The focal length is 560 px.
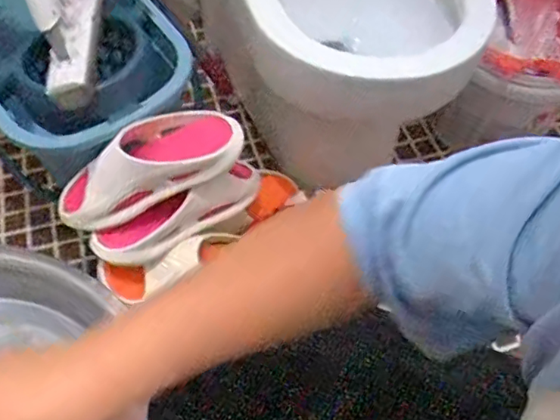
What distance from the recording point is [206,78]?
116.3cm

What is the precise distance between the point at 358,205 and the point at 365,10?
955mm

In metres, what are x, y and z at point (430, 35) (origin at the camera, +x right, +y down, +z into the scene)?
(0.297, -0.344, 1.109)

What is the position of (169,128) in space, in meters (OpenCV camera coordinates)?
(-0.153, -0.114, 0.786)

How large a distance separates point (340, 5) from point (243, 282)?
3.374 ft

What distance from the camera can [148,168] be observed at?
0.717 meters

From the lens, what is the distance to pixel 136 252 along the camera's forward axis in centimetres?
76.3

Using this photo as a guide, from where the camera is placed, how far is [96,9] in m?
0.778

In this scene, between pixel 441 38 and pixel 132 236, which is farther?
pixel 441 38

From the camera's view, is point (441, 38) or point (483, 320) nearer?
point (483, 320)

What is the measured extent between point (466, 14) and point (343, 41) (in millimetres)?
457

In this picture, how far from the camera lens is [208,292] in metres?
0.346

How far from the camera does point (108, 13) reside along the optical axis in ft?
2.573

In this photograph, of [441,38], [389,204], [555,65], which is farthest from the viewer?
[441,38]

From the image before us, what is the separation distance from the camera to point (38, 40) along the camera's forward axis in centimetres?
75.2

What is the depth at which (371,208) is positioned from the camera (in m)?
0.338

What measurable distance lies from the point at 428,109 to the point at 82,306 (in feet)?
2.177

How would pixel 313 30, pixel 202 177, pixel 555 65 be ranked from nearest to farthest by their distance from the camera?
1. pixel 202 177
2. pixel 555 65
3. pixel 313 30

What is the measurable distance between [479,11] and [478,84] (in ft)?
0.508

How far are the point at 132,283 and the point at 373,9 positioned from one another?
76.2 cm

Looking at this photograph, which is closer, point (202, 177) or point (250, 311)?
point (250, 311)

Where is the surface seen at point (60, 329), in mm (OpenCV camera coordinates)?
(-319, 174, 819)

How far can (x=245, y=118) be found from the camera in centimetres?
114.4
